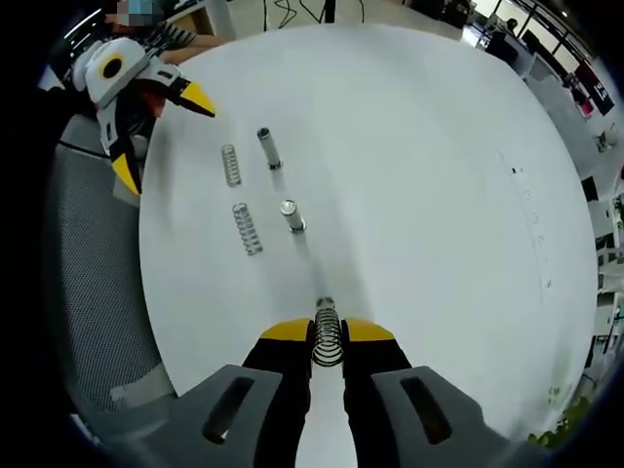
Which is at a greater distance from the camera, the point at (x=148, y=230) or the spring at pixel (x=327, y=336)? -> The point at (x=148, y=230)
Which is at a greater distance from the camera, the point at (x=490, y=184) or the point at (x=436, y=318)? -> The point at (x=490, y=184)
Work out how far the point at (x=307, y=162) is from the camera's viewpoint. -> 21.7 centimeters
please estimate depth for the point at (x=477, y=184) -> 21.3 centimeters
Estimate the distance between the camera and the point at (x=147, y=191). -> 21.7 centimeters
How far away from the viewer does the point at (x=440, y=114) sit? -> 24.0 centimeters
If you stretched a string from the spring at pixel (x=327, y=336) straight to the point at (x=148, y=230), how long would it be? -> 25.6 centimeters
